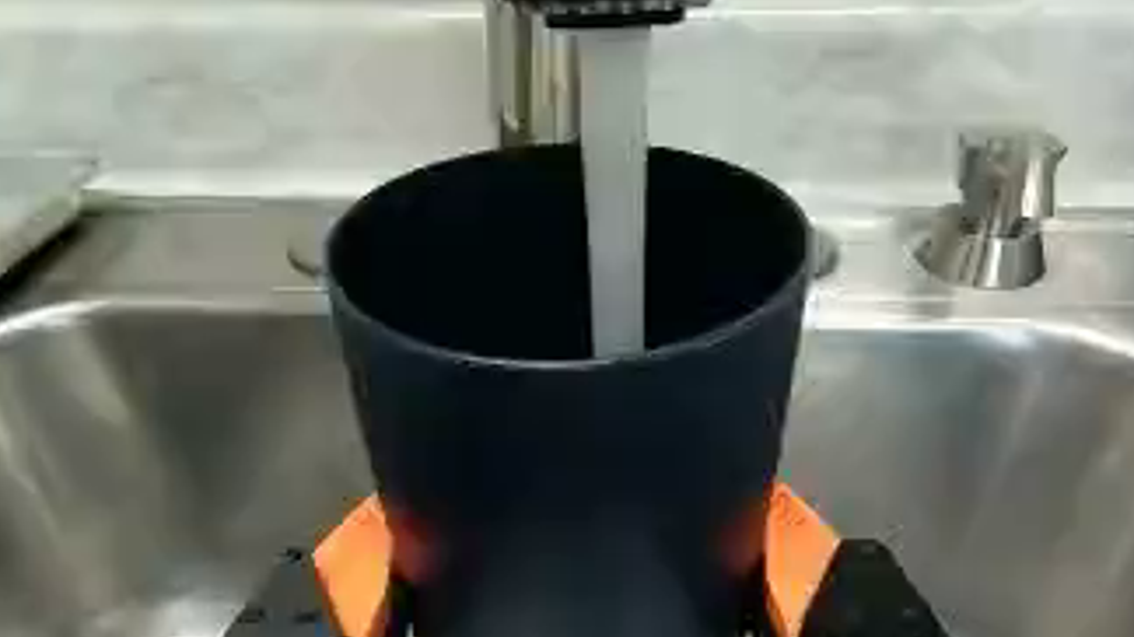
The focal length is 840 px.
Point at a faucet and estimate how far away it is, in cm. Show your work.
Position in the image: (985, 243)
Endpoints: (977, 284), (1000, 132)
Apparent span = sqrt((1000 - 977)^2 + (284 - 132)^2) = 154 px
Real span ≈ 6.5 cm
Distance = focal length * real span / apparent span = 840 * 6.5 / 154 = 35.5 cm
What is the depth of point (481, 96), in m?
0.452
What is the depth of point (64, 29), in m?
0.456
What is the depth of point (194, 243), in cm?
43.6
